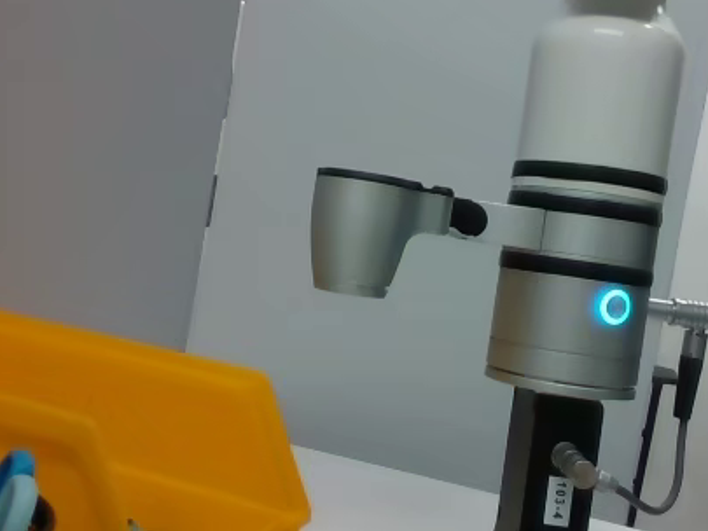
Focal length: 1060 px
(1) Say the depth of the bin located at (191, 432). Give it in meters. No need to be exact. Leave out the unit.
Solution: 0.52
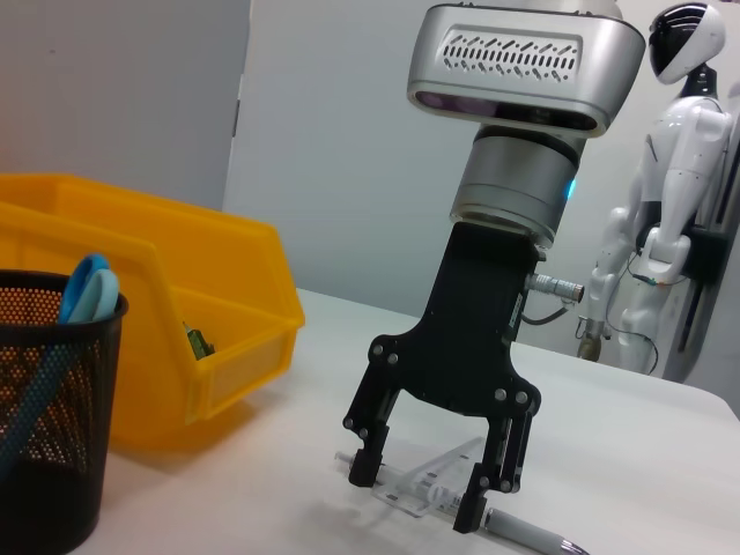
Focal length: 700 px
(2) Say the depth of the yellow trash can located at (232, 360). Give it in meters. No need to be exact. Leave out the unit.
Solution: 0.40
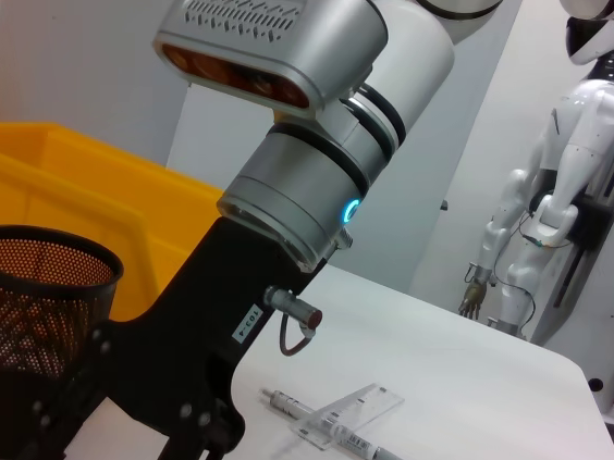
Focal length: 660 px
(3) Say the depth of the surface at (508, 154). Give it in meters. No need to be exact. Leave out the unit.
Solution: 2.64
